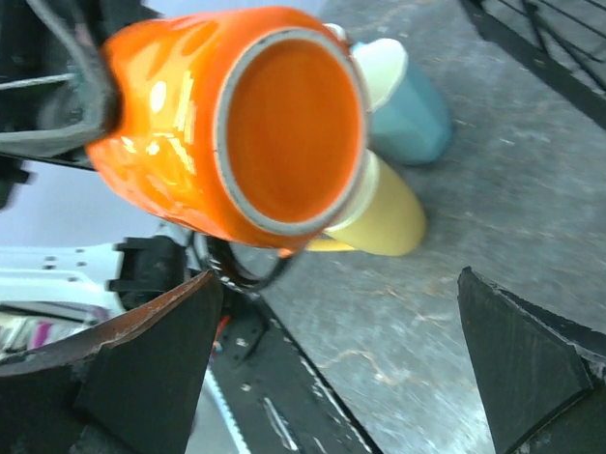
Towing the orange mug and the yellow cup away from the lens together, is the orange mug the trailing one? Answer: Yes
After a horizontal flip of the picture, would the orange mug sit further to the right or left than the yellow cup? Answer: Right
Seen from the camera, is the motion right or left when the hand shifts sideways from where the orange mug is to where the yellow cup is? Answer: Right
